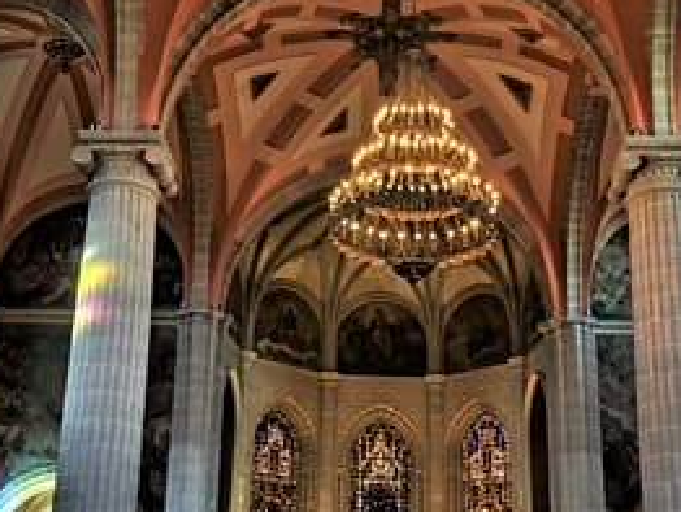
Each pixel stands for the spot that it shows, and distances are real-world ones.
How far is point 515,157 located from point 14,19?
932 centimetres

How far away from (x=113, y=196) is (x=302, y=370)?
1438 centimetres

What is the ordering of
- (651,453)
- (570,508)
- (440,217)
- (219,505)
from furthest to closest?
(219,505), (570,508), (440,217), (651,453)

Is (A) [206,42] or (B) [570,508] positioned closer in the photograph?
(A) [206,42]

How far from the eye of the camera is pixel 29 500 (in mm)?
21791

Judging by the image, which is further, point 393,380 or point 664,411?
point 393,380

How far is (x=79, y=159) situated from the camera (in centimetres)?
1324

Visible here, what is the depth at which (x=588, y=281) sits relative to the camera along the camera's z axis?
67.6ft

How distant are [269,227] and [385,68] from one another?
6.11 m

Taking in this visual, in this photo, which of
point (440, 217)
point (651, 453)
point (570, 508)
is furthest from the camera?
point (570, 508)

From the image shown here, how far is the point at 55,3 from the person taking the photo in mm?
14846

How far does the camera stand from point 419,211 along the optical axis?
1444 cm

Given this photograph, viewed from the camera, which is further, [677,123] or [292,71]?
[292,71]

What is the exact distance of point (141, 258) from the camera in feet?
42.6

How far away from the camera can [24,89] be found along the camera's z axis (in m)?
19.6

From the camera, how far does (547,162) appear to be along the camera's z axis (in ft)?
67.7

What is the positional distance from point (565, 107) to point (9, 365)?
11135 mm

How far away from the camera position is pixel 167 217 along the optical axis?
2132cm

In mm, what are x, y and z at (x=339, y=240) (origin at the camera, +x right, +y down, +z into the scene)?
(-13, -203, 15125)

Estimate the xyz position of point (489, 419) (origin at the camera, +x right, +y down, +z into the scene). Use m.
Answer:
(3.53, 3.87, 26.65)

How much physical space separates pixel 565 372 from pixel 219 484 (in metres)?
7.99

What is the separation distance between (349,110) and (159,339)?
565 centimetres

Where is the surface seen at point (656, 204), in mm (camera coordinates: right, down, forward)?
(3666, -600, 13111)
